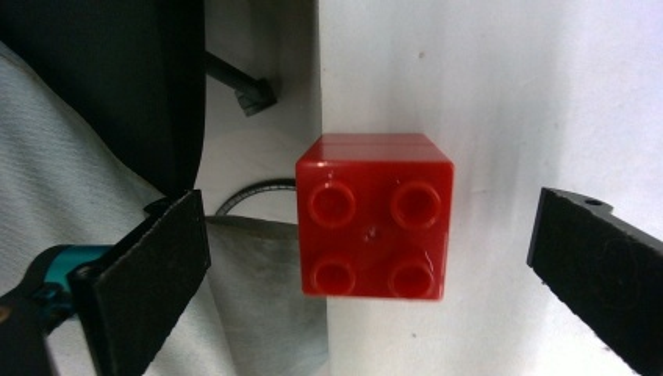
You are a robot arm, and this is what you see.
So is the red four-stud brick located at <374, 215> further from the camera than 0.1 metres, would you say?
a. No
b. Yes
a. No

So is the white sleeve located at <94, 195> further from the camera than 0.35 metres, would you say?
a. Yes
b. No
b. No

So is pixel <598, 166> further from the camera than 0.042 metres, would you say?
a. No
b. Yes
b. Yes

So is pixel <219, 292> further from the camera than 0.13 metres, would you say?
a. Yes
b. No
a. Yes

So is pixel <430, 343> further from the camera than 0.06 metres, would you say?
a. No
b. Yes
b. Yes

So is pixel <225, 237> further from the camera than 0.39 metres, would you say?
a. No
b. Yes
a. No

